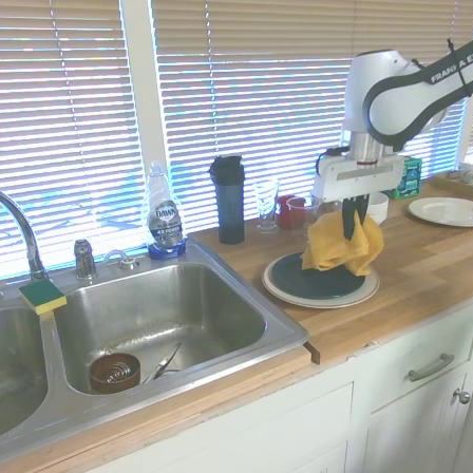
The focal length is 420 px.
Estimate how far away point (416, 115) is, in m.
0.598
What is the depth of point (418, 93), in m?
0.588
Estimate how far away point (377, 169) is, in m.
0.812
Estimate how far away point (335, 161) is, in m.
0.760
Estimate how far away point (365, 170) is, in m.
0.799
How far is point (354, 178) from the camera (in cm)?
79.1
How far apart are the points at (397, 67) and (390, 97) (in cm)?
12.1
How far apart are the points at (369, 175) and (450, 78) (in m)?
0.260
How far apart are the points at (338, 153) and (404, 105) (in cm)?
17.9
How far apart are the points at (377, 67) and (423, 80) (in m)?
0.132
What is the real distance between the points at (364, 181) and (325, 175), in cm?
9.7
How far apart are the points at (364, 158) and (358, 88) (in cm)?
12.1
